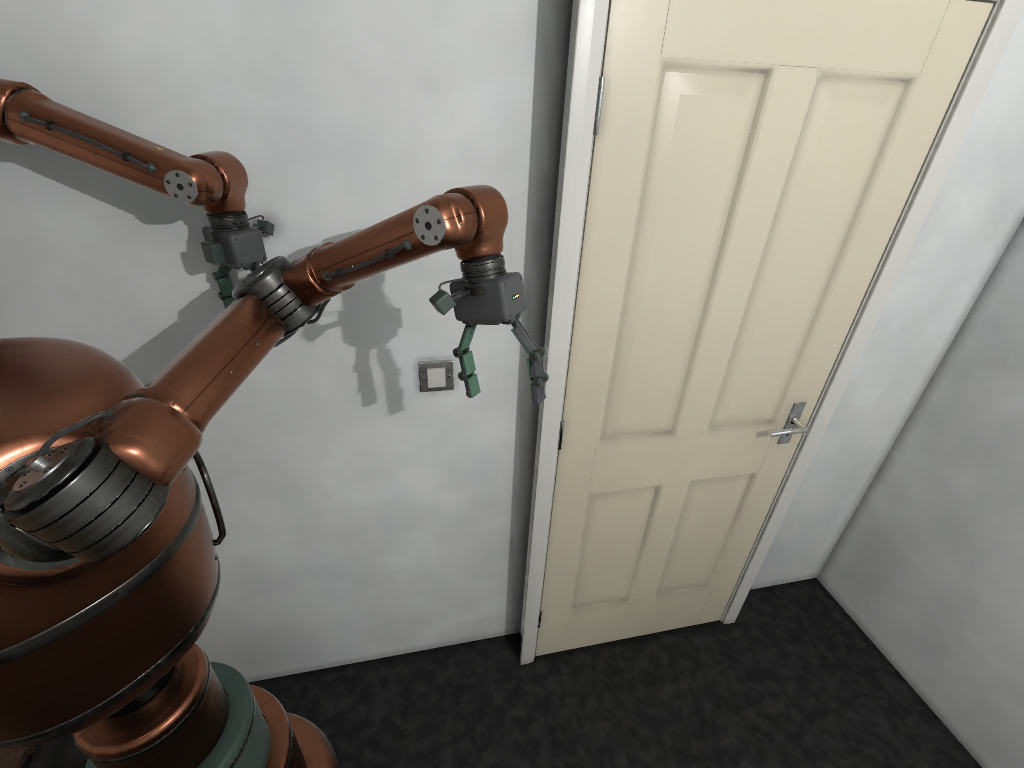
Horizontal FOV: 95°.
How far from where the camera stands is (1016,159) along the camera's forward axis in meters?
1.222

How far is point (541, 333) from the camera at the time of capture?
1192 mm

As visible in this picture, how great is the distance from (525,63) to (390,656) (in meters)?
1.901

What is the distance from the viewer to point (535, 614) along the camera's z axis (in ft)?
5.275

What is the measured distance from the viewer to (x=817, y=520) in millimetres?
1896

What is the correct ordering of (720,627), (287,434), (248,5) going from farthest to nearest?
(720,627) > (287,434) > (248,5)

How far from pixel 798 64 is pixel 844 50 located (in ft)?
0.311

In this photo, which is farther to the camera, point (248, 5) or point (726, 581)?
point (726, 581)

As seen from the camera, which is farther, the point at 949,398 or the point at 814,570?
the point at 814,570

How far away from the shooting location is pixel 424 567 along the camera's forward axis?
1.549 m

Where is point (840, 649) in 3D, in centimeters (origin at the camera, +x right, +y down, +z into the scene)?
(128.8, 104.1, 185.0)

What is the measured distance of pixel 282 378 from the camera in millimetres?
1108

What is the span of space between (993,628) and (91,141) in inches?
98.66

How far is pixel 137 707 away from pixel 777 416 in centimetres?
161.3

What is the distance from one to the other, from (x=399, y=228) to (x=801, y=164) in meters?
0.902

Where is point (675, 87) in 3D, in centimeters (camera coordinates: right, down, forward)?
(30.2, -54.7, 87.1)

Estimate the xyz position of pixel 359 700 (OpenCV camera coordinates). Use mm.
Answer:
(-526, 1092, 1628)

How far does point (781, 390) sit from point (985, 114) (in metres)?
0.794

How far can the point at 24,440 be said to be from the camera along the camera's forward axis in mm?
496

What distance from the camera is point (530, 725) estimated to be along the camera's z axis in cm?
158.3

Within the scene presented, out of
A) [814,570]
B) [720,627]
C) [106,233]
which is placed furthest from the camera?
[814,570]

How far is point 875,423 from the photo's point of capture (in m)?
1.657

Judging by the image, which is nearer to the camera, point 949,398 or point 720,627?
point 949,398
